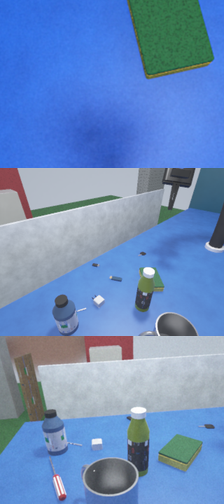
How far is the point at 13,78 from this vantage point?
0.371m

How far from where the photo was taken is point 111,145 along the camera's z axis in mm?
354

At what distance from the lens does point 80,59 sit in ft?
1.218

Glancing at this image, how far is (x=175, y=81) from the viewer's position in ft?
1.187

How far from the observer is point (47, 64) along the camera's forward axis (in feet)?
1.220

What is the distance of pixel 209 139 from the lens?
1.145 feet

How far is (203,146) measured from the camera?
34.8 centimetres

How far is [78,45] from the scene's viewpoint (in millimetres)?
374
